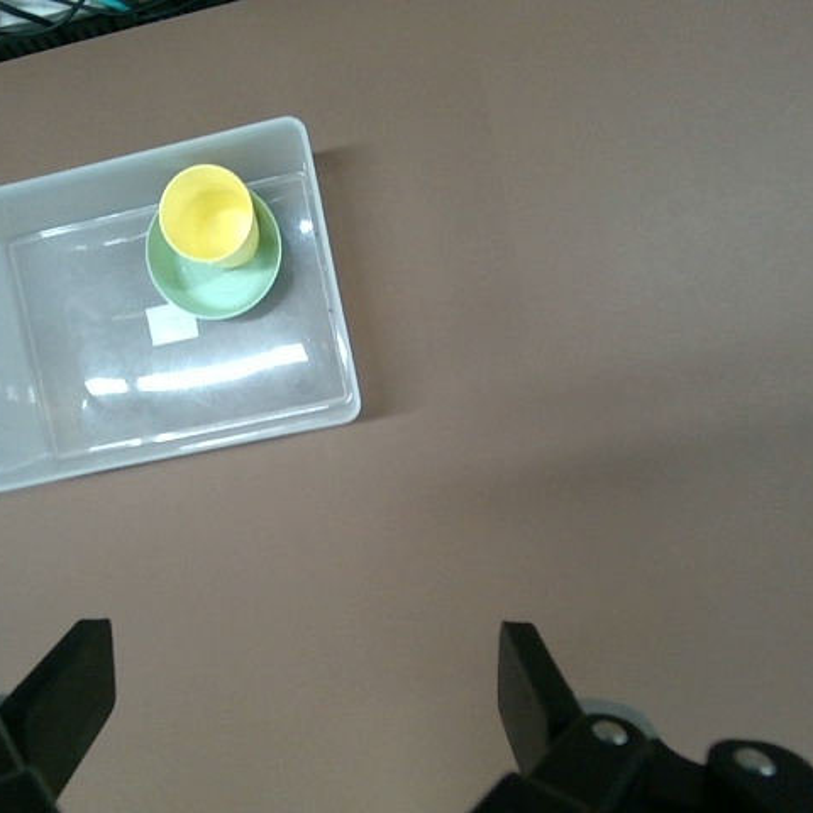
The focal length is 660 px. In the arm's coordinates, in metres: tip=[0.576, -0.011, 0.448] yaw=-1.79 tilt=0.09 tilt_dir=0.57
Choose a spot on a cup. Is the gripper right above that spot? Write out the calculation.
Cup: at (209, 224)
Spot straight below the gripper: (370, 469)
Offset right in the picture ≈ -0.121 m
Offset up in the picture ≈ 0.208 m
Picture right, in the arm's axes = (cos(yaw), sin(yaw)) = (cos(-1.79), sin(-1.79)) = (-0.217, -0.976)
Picture up, in the arm's axes = (-sin(yaw), cos(yaw)) = (0.976, -0.217)
Move = offset right × picture right + offset up × picture up = -0.121 × (-0.217, -0.976) + 0.208 × (0.976, -0.217) = (0.229, 0.073) m
New position = tip + move = (0.576, -0.011) + (0.229, 0.073) = (0.805, 0.062) m
Distance to move = √(0.229² + 0.073²) = 0.240 m
Lined up (within 0.02 m)? 0.240 ≥ 0.02, so no
